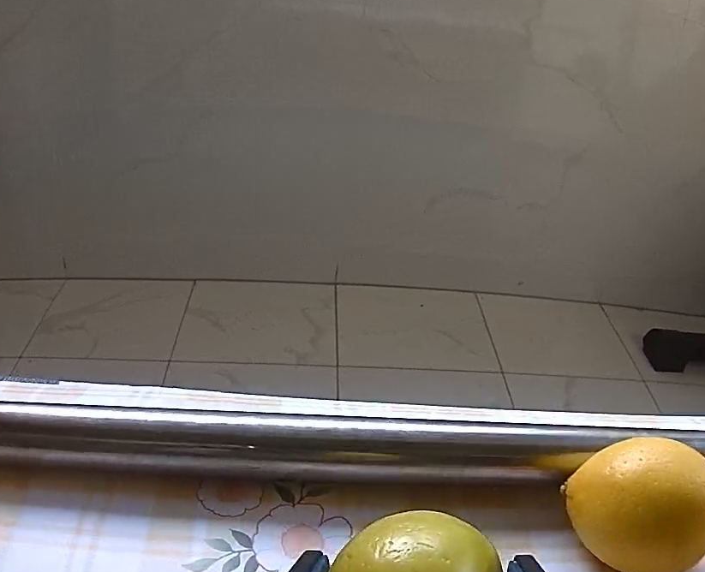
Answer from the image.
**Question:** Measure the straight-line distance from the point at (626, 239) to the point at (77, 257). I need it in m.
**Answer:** 1.17

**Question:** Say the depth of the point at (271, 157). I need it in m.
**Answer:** 1.21

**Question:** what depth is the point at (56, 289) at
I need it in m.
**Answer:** 1.28

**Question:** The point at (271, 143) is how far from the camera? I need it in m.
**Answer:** 1.19

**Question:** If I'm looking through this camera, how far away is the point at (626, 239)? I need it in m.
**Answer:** 1.30

